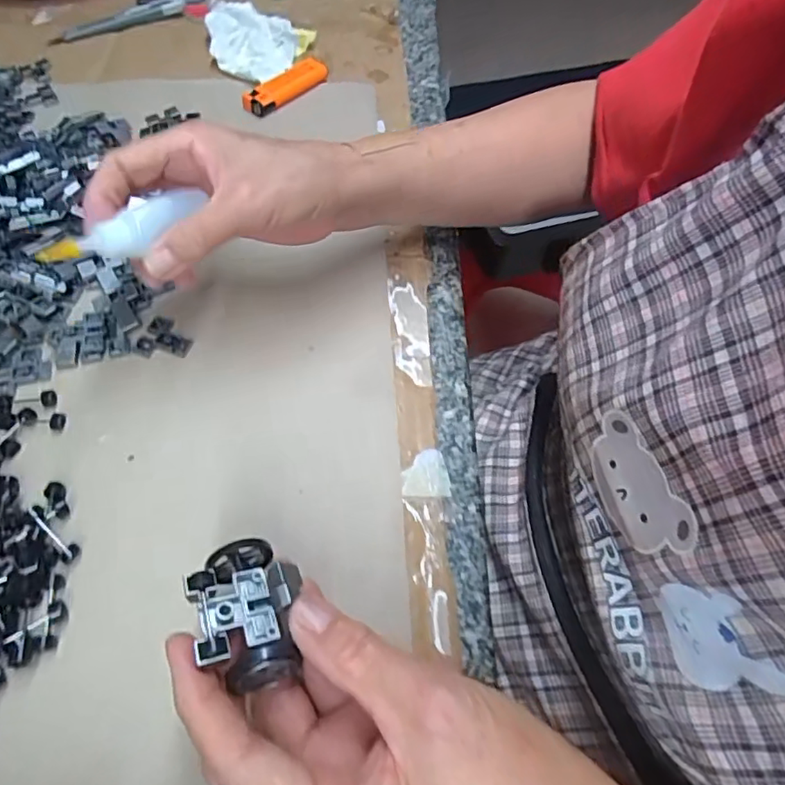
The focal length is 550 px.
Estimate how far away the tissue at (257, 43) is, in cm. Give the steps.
Edge pixels: (209, 42), (298, 42)
True span ~ 8.1 cm
Span in pixels = 298 - 209 = 89 px
Depth = focal length * true span / span in pixels = 550 * 8.1 / 89 = 50.1 cm
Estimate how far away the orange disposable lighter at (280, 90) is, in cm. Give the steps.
Edge pixels: (244, 110), (323, 62)
True span ~ 7.8 cm
Span in pixels = sqrt((323 - 244)**2 + (110 - 62)**2) = 92 px
Depth = focal length * true span / span in pixels = 550 * 7.8 / 92 = 46.6 cm
